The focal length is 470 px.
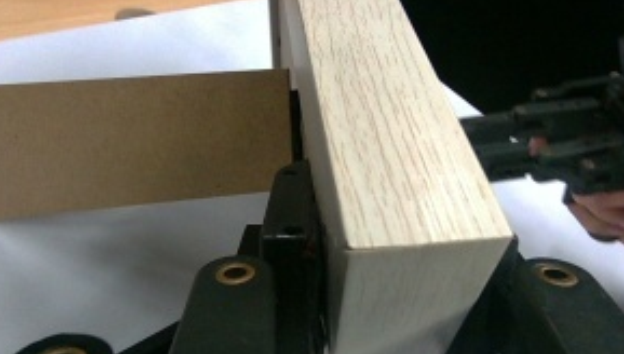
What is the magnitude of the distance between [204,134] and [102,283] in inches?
3.44

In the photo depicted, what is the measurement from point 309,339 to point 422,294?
2.6 centimetres

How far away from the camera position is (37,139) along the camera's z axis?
214 mm

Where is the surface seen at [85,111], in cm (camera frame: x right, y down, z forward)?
(-10.2, -3.0, 21.3)

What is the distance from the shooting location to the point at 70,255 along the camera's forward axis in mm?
229

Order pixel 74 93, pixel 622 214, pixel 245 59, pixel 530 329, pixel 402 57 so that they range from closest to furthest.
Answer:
pixel 530 329 < pixel 402 57 < pixel 74 93 < pixel 622 214 < pixel 245 59

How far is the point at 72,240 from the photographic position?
0.23 meters

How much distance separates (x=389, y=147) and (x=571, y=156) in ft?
0.74

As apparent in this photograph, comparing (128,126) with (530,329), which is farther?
(128,126)

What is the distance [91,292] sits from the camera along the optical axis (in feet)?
0.72

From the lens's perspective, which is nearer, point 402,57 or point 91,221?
point 402,57

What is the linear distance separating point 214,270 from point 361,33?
0.06m

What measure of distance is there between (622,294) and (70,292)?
0.45m

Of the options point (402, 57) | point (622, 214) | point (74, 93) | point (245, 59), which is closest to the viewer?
point (402, 57)

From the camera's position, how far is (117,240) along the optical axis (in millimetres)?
244

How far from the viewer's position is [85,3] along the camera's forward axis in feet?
1.32

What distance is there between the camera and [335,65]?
0.09 meters

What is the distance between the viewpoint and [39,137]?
21.3 cm

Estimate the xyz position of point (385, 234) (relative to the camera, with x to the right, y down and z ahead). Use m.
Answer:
(0.010, 0.008, 0.063)

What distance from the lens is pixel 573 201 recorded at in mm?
310

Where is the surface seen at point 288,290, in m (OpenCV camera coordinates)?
(-0.004, 0.020, 0.081)

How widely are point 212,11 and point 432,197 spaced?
0.42m

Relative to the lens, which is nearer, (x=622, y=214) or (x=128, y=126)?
(x=128, y=126)
